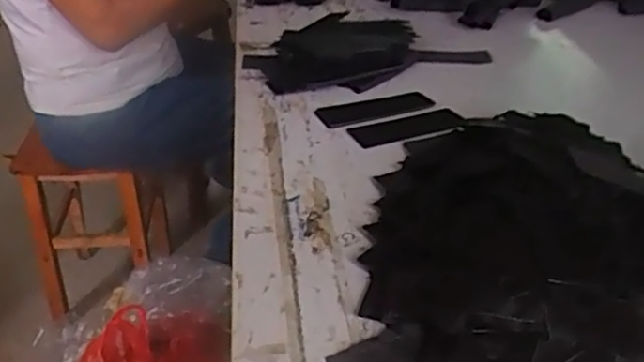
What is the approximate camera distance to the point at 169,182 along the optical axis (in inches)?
68.67

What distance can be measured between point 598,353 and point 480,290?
0.09 metres

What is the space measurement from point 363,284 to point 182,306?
0.84 metres

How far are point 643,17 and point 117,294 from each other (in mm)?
1220

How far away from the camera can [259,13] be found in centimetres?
117.7

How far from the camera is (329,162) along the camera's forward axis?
2.268ft

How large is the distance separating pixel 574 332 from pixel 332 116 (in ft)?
1.38

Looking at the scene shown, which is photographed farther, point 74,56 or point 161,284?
point 161,284

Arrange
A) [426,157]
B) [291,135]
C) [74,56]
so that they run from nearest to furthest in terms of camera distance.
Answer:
[426,157] → [291,135] → [74,56]

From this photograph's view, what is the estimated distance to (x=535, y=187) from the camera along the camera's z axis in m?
0.55

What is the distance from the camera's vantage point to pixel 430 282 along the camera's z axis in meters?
0.48

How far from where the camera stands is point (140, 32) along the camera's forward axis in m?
1.17

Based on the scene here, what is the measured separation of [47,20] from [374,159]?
0.70m

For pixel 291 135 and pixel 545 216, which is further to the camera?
pixel 291 135

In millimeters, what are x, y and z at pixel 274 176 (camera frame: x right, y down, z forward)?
(-50, -4, 665)

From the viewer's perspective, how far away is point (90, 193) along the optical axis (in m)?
1.74

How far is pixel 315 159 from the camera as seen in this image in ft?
2.29

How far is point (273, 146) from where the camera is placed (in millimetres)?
724

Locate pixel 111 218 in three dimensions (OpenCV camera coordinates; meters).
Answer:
(-0.601, 0.106, 1.785)

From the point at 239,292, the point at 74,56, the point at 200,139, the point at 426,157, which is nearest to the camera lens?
the point at 239,292

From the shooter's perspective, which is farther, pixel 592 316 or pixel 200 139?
pixel 200 139

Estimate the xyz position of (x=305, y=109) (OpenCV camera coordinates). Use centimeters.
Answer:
(-2.1, -9.4, 81.6)

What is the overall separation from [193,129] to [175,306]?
377mm
